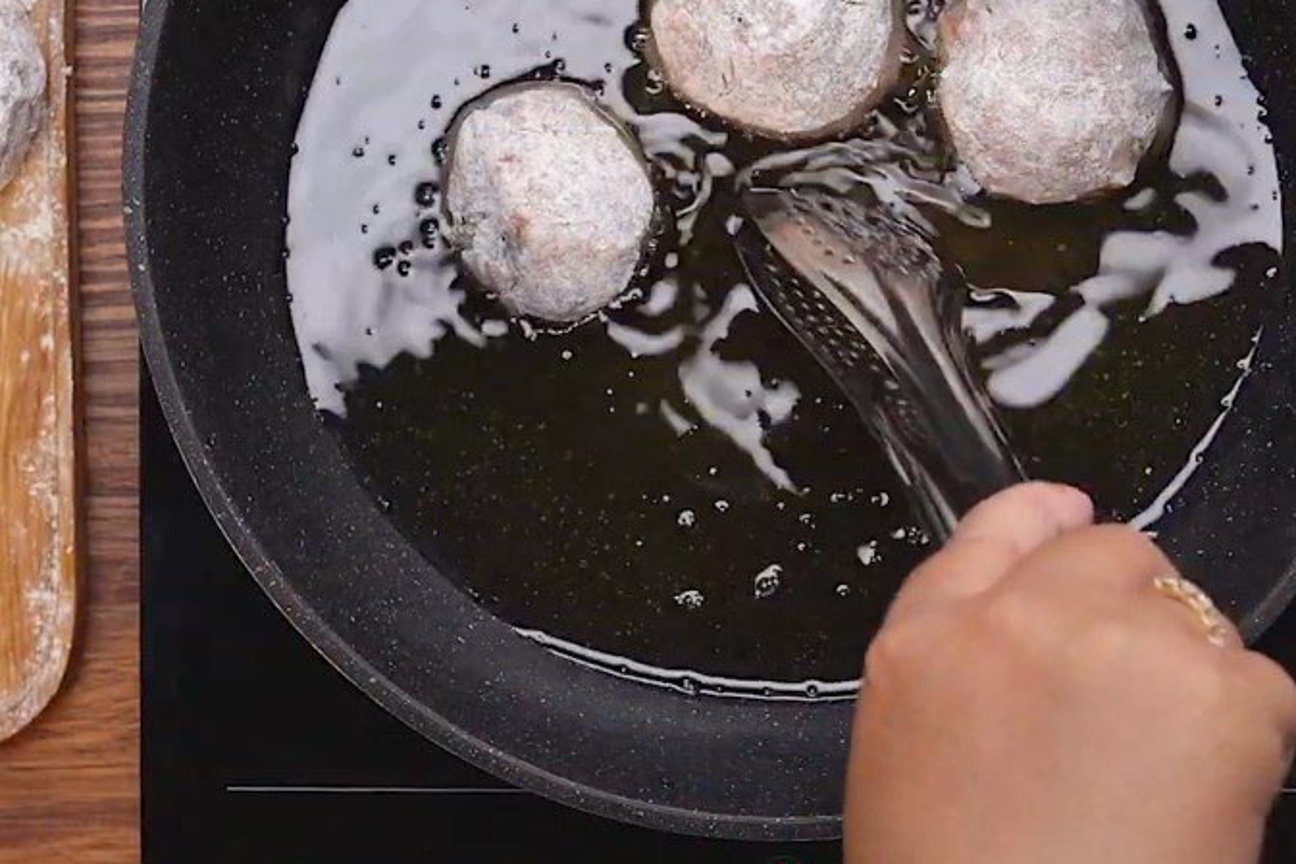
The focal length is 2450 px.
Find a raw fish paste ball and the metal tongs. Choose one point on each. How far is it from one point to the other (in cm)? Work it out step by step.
Raw fish paste ball: at (775, 8), depth ≈ 54.8 cm
Metal tongs: at (881, 337), depth ≈ 55.1 cm
Gap across the image ≈ 7.8 cm
Depth gap = 55.1 - 54.8 = 0.3 cm
Distance = √(gap across the image² + depth gap²) = √(7.8² + 0.3²) = 7.8 cm
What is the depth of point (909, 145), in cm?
57.3
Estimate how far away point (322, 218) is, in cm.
57.7
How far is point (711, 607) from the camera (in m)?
0.581
